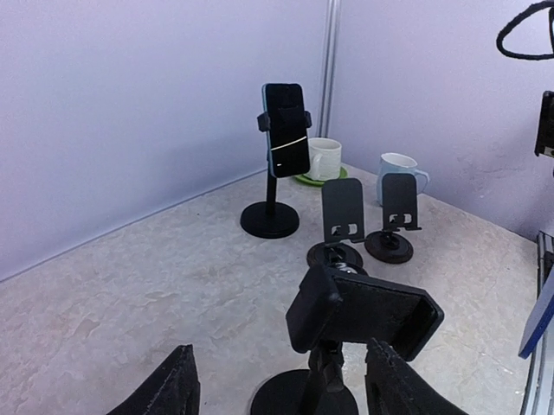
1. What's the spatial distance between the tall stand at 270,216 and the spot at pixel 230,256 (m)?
0.125 meters
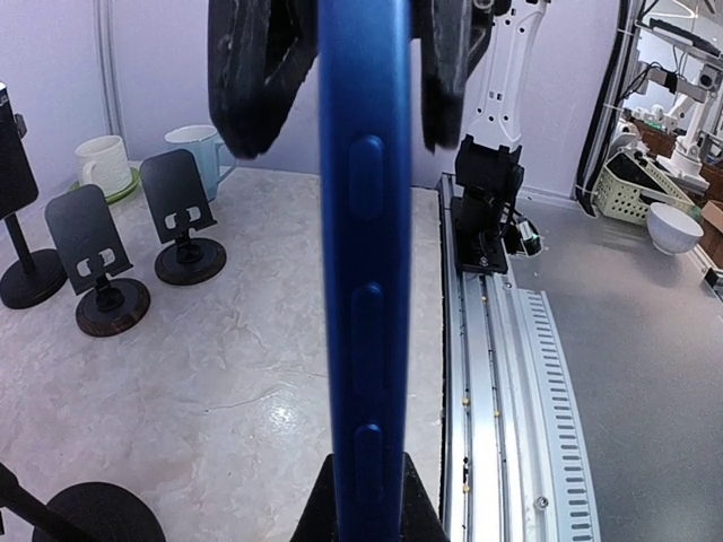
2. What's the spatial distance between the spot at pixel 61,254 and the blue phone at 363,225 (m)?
0.403 meters
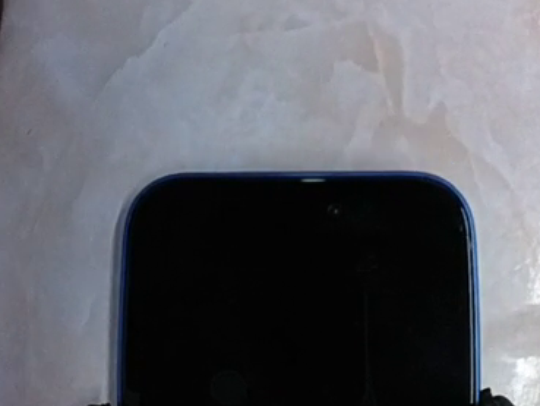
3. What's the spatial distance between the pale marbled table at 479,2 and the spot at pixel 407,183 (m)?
0.061 meters
